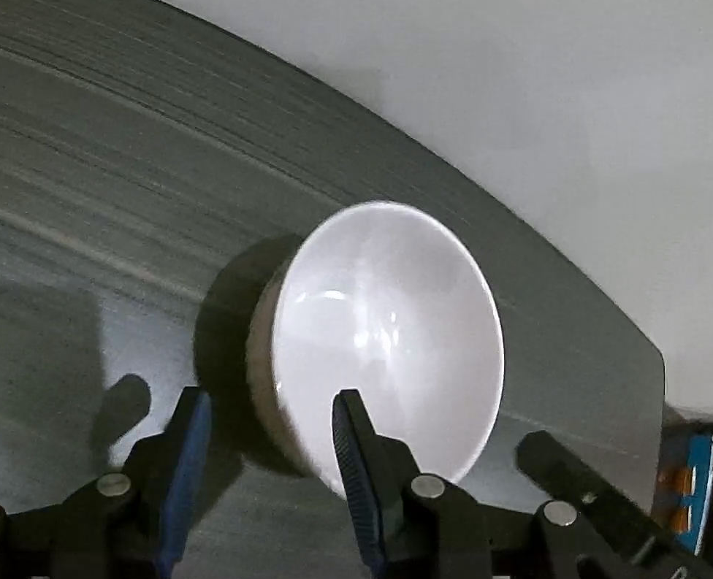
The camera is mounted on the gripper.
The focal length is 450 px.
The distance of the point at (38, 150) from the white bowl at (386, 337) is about 0.17 m.
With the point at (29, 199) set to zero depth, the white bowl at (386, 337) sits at 0.07 m.
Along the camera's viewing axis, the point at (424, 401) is 0.20 m out.
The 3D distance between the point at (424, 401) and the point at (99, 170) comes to 0.17 m.
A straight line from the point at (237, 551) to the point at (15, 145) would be 0.20 m long.
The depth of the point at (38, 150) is 0.14 m.
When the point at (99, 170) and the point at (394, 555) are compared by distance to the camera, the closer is the point at (394, 555).
